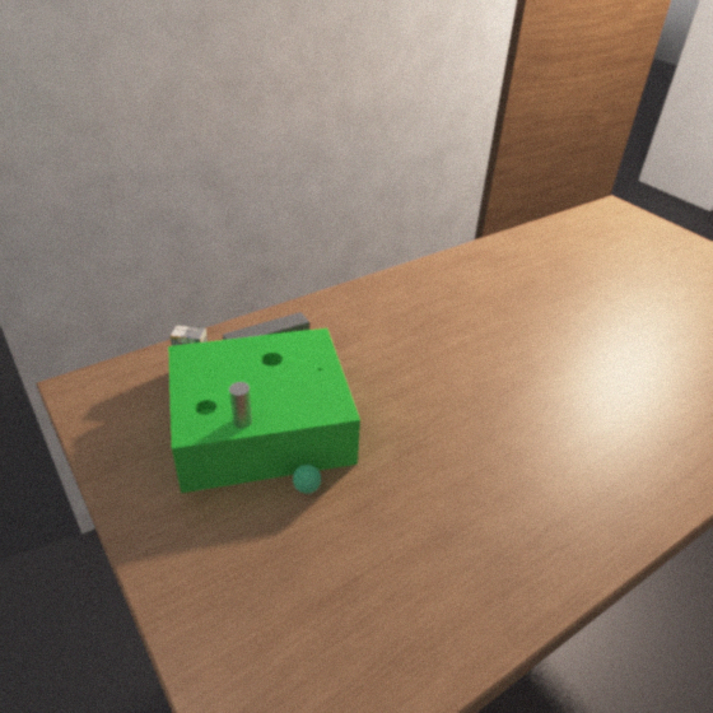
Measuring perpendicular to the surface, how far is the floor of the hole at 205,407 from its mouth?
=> about 12 mm
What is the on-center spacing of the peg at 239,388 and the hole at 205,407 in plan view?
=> about 40 mm
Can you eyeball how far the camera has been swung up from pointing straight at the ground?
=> about 51°
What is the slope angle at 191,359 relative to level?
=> about 0°
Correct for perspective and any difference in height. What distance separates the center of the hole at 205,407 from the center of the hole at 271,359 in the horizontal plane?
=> about 91 mm
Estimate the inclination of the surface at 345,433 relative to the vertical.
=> about 0°
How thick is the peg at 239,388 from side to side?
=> about 17 mm
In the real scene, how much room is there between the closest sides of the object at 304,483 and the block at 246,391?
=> about 6 mm
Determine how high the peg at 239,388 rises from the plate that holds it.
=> about 40 mm
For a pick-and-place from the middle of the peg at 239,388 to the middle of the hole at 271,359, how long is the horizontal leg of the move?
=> about 92 mm
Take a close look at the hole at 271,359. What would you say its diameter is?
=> about 22 mm
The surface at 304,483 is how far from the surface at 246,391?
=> about 101 mm
